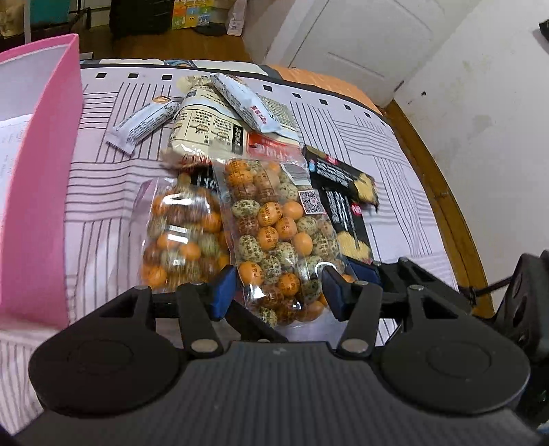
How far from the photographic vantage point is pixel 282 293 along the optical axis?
0.132 m

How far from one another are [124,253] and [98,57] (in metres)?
1.223

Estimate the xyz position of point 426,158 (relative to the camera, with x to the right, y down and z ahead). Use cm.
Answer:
(92.2, -34.0, 138.5)

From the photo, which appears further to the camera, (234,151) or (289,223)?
(234,151)

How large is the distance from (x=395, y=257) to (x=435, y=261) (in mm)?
103

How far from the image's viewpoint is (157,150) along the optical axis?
0.830 ft

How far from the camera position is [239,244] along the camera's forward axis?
0.139 m

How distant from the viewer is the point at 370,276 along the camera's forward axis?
0.175 m

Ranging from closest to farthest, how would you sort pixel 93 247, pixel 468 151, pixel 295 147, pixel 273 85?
pixel 93 247
pixel 295 147
pixel 273 85
pixel 468 151

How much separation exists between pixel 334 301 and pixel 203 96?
0.787 feet

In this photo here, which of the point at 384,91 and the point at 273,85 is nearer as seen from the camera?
the point at 273,85

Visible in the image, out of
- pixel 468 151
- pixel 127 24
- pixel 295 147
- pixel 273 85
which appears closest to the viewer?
pixel 295 147

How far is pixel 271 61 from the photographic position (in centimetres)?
113.4

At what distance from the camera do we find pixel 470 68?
3.218 ft

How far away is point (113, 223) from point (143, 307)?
165 millimetres

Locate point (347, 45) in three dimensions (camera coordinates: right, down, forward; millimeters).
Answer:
(361, -884, 1106)

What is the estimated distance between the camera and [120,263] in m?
0.187

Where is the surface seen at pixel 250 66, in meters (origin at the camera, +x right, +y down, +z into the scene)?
(-0.052, -0.277, 0.428)

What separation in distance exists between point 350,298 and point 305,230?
61 millimetres

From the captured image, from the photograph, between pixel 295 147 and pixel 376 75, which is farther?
pixel 376 75

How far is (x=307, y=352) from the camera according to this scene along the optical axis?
5.7 cm

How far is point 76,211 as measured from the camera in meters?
0.190

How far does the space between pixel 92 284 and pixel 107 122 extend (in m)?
0.194
